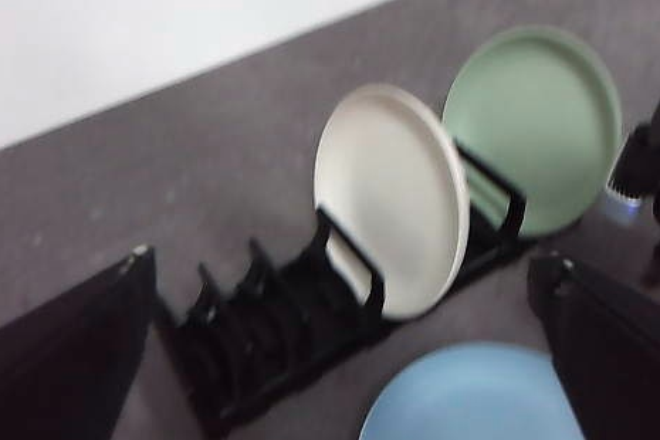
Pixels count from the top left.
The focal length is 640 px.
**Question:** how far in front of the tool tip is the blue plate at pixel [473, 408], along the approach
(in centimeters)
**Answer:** Approximately 28.7 cm.

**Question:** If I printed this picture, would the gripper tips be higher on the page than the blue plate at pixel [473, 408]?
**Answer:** Yes.

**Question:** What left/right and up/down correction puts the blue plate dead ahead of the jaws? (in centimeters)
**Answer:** Right: 10.2 cm / down: 30.8 cm.

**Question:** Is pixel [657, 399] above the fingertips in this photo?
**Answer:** No.

